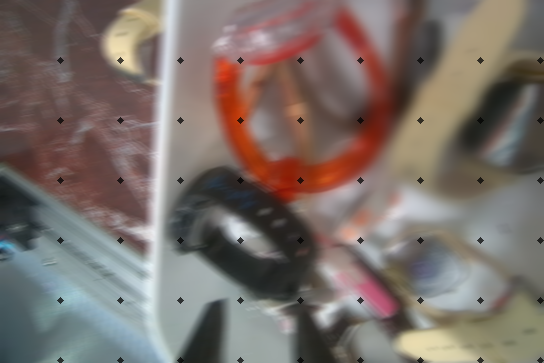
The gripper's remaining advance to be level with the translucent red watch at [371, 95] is 42 millimeters.
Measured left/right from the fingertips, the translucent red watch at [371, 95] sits 44 millimeters right.
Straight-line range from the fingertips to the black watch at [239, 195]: 44 millimeters.
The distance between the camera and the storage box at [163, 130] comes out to 115 millimeters.
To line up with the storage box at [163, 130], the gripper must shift left.
